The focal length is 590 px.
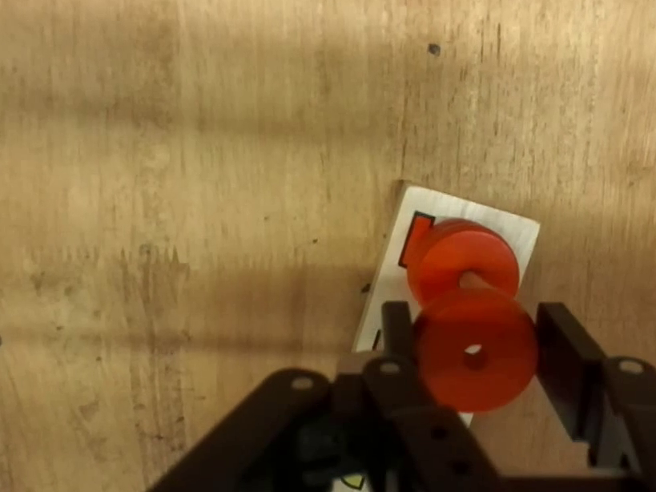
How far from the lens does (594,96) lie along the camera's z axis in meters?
0.216

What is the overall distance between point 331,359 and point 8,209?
0.430ft

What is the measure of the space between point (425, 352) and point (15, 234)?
0.518 ft

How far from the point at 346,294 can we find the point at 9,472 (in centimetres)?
15.3

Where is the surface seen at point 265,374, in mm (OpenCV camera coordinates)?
(-25, 52, 237)

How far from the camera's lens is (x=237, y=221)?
22.3 cm

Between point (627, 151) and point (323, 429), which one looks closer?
point (323, 429)

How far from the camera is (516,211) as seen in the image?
0.739 feet

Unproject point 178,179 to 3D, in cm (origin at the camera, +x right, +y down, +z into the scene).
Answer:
(-5.4, -2.4, 22.0)

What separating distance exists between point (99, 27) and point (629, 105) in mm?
194

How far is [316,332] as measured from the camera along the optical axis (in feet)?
0.765

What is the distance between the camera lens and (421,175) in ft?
0.726

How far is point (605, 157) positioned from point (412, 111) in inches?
3.06

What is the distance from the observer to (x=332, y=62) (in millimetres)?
212

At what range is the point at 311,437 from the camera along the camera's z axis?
0.366 feet

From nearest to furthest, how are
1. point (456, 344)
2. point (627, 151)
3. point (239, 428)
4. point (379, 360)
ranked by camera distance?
point (239, 428) < point (379, 360) < point (456, 344) < point (627, 151)

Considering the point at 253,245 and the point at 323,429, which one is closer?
the point at 323,429

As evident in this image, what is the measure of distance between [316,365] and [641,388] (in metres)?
0.142

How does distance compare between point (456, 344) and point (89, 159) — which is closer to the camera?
point (456, 344)

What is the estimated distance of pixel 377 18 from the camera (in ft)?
0.687

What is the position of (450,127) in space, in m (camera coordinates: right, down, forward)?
(0.046, -0.044, 0.218)

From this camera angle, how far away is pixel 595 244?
0.228m

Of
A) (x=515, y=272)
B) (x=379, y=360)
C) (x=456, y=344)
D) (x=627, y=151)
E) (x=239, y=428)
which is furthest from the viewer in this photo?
(x=627, y=151)
